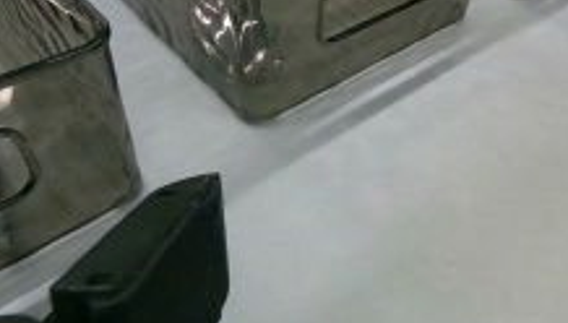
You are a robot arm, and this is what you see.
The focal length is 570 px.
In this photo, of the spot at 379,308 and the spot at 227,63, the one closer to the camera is the spot at 379,308.
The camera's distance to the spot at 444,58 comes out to 0.29 m.
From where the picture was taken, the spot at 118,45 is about 0.29 m away.
